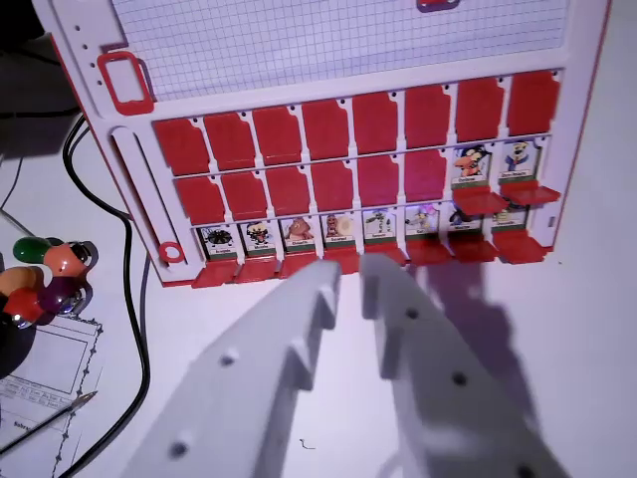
**Which of these is closer to the viewer: the spot at (385, 59) or the spot at (608, 108)? Use a full sentence.**
Between the spot at (385, 59) and the spot at (608, 108), the lens is nearest to the spot at (385, 59).

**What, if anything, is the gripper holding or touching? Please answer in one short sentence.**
The gripper does not appear to be holding anything.

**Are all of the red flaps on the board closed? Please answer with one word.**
No

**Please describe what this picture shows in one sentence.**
The picture shows a robot gripper above a white surface with a white game board bearing rows of red flaps and illustrated character cards, alongside a black cable, a sheet of paper, and some colorful rounded objects.

